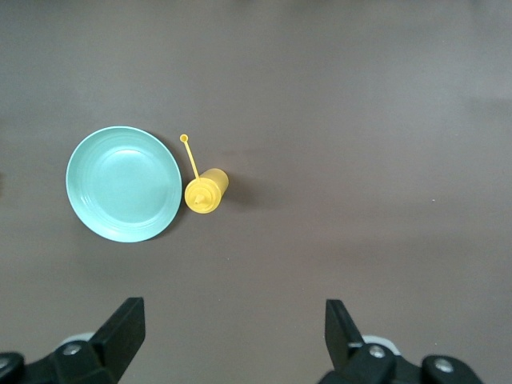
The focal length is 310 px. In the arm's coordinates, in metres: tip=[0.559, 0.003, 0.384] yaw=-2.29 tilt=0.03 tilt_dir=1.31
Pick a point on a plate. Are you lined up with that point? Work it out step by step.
Plate: pixel (123, 178)
Spot straight below the gripper: (254, 199)
Gap right in the picture ≈ -0.230 m
Gap up in the picture ≈ 0.042 m
Picture right, in the arm's axes = (cos(yaw), sin(yaw)) = (cos(-2.29), sin(-2.29)) = (-0.659, -0.752)
Picture up, in the arm's axes = (-sin(yaw), cos(yaw)) = (0.752, -0.659)
Move = gap right · picture right + gap up · picture up = -0.230 · (-0.659, -0.752) + 0.042 · (0.752, -0.659) = (0.183, 0.145) m
New position = tip + move = (0.559, 0.003) + (0.183, 0.145) = (0.742, 0.148) m
Length of the move = √(0.183² + 0.145²) = 0.233 m
Lined up (within 0.02 m)? 0.233 ≥ 0.02, so no
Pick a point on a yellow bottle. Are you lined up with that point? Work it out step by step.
Yellow bottle: pixel (205, 191)
Spot straight below the gripper: (254, 199)
Gap right in the picture ≈ -0.059 m
Gap up in the picture ≈ 0.033 m
Picture right, in the arm's axes = (cos(yaw), sin(yaw)) = (cos(-2.29), sin(-2.29)) = (-0.659, -0.752)
Picture up, in the arm's axes = (-sin(yaw), cos(yaw)) = (0.752, -0.659)
Move = gap right · picture right + gap up · picture up = -0.059 · (-0.659, -0.752) + 0.033 · (0.752, -0.659) = (0.064, 0.023) m
New position = tip + move = (0.559, 0.003) + (0.064, 0.023) = (0.623, 0.026) m
Length of the move = √(0.064² + 0.023²) = 0.068 m
Lined up (within 0.02 m)? 0.068 ≥ 0.02, so no
